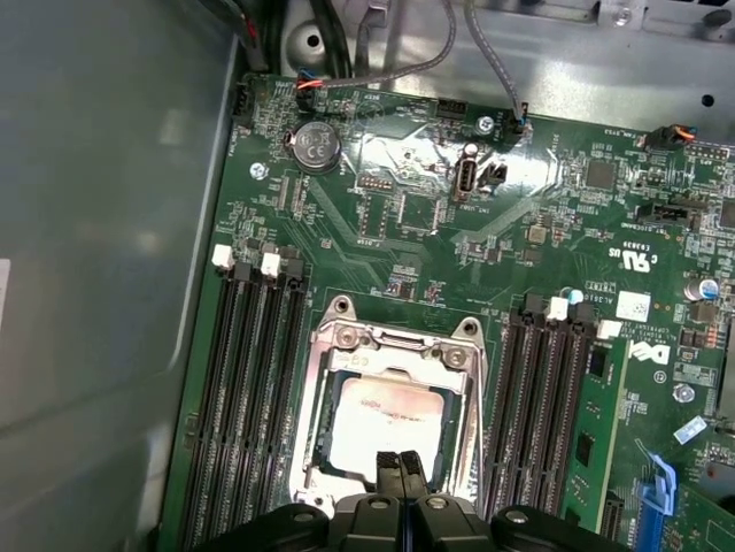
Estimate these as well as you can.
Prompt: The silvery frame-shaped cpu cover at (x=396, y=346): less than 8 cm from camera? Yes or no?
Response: no

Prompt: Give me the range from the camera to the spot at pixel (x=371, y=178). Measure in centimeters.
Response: about 19.8 cm

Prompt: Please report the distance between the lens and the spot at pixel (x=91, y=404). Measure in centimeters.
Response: about 14.1 cm

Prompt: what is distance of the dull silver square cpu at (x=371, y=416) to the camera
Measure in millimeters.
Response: about 187 mm

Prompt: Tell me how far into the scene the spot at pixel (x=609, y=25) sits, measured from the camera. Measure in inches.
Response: about 8.2 in

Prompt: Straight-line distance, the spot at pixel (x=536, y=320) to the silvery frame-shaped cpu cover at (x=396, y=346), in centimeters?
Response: about 5.8 cm

